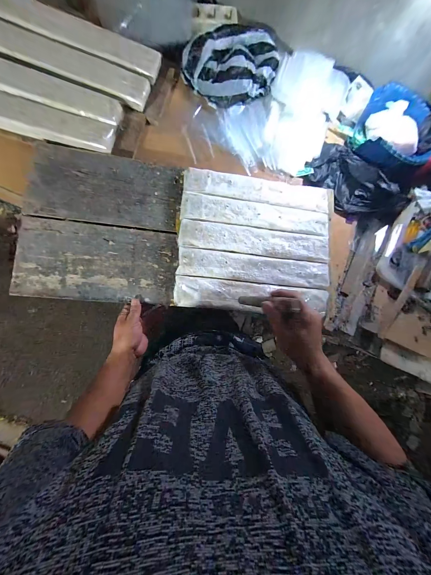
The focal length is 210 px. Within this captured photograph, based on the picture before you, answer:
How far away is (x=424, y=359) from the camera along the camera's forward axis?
0.612 m

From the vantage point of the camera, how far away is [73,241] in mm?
478

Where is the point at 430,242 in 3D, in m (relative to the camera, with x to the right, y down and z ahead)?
(0.605, -0.125, 0.603)

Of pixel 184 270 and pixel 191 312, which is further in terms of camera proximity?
pixel 191 312

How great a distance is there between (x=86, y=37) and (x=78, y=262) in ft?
1.744

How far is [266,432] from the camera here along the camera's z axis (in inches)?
9.39

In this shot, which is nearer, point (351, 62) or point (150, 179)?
point (150, 179)

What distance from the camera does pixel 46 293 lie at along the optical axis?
1.525 feet

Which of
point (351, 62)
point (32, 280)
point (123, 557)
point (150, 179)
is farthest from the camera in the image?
point (351, 62)

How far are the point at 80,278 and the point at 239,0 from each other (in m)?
0.840

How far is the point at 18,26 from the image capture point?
49.2cm

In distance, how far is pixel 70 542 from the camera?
0.150 meters

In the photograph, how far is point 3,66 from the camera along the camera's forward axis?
530mm

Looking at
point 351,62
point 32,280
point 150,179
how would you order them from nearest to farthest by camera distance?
point 32,280 < point 150,179 < point 351,62

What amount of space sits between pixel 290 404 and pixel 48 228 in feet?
1.906

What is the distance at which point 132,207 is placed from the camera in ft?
1.668

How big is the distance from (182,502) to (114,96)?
76.2 centimetres

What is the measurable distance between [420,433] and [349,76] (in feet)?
6.647

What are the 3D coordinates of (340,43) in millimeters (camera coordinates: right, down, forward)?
(328, -640, 562)

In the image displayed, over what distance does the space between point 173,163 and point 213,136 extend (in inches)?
5.53

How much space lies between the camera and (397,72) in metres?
0.587

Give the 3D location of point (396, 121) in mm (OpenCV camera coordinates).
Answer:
(500, -459, 593)

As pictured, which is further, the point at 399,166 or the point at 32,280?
the point at 399,166
